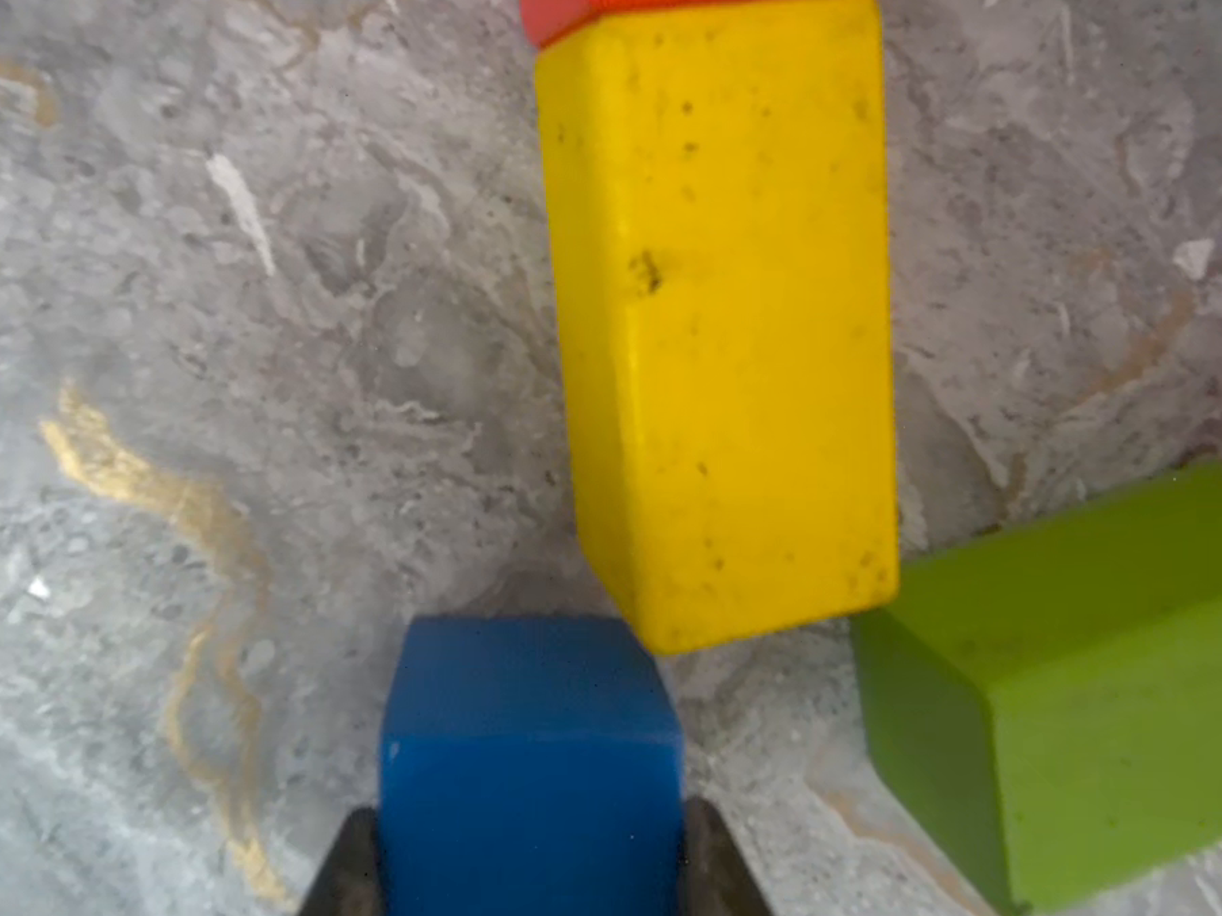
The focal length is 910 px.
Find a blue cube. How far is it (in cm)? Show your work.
Location: (530, 729)
Opposite edges: (380, 831), (680, 831)
Size in the image = 680 − 380 = 300 px
True size ≈ 2.9 cm
Distance from the camera = focal length × true size / size in the image = 910 × 2.9 / 300 = 8.8 cm
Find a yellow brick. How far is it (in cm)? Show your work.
Location: (711, 119)
Opposite edges: (703, 5), (761, 633)
Size in the image = √((761 − 703)² + (633 − 5)²) = 631 px
True size ≈ 5.8 cm
Distance from the camera = focal length × true size / size in the image = 910 × 5.8 / 631 = 8.4 cm
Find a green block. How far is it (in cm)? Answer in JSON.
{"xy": [1153, 667], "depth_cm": 10.6}
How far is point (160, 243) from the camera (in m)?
0.104
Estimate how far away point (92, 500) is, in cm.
10.7
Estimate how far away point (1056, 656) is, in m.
0.106
